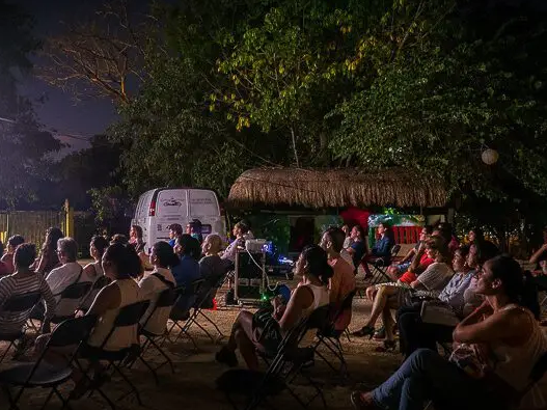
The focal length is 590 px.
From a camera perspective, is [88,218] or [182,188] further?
[88,218]

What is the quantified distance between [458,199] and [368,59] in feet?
14.0

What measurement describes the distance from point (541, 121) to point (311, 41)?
5.79 meters

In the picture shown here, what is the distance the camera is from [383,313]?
7.03 meters

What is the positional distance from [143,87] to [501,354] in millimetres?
17290

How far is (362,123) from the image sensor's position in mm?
14272

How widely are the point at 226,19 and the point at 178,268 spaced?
1309 centimetres

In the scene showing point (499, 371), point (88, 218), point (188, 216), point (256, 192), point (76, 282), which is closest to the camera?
point (499, 371)

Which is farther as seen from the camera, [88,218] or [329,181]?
[88,218]

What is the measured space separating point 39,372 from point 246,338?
6.36 ft

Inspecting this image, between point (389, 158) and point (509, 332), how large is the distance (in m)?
11.2

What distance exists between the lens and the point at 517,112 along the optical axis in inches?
535

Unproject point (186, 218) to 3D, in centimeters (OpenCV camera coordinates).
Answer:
(-193, 30, 1305)

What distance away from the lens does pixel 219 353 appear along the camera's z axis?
227 inches

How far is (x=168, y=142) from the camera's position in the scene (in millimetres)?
17846

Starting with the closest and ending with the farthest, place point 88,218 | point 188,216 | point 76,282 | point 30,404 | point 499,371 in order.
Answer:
1. point 499,371
2. point 30,404
3. point 76,282
4. point 188,216
5. point 88,218

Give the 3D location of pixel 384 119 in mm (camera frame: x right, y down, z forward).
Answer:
(2565, -1974, 13933)

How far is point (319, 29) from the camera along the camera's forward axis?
15345mm

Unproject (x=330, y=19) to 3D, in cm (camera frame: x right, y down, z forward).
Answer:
(142, -464, 1489)

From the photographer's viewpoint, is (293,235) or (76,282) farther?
(293,235)

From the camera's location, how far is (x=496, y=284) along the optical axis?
3614 mm

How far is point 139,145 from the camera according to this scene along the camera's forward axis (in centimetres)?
1946

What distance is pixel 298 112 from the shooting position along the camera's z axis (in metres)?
15.8
